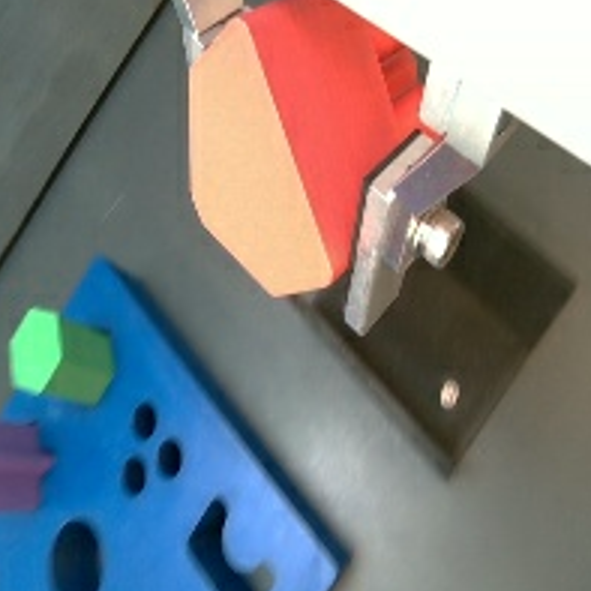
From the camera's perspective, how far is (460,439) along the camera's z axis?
0.28 metres

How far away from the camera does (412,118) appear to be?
16.1cm

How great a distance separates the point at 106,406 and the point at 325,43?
244mm

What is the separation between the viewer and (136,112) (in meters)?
0.41

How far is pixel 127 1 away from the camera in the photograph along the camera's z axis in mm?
409

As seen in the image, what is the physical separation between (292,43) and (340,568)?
0.21 m

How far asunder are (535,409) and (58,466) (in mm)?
307

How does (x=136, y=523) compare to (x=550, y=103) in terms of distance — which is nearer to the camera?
(x=550, y=103)

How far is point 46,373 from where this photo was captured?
0.26m

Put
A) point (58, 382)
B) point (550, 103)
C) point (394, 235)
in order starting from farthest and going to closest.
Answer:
1. point (58, 382)
2. point (394, 235)
3. point (550, 103)

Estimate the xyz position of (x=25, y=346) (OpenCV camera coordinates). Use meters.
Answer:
(-0.162, 0.023, 0.270)

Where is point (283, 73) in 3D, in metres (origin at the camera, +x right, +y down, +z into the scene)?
(-0.003, -0.043, 0.122)

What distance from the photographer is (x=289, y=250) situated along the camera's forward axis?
13.6 cm

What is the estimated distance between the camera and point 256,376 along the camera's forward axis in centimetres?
33.4

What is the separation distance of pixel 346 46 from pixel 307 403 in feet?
0.70

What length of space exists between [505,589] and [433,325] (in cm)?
12.1

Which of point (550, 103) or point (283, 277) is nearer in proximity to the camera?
point (550, 103)

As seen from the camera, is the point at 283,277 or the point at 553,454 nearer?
the point at 283,277

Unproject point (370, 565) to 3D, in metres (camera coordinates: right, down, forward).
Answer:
(0.047, 0.126, 0.290)

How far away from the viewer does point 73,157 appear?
0.42 meters

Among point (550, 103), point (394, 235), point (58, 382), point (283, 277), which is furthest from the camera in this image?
point (58, 382)

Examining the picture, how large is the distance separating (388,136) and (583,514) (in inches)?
8.69

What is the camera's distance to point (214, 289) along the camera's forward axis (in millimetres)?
357
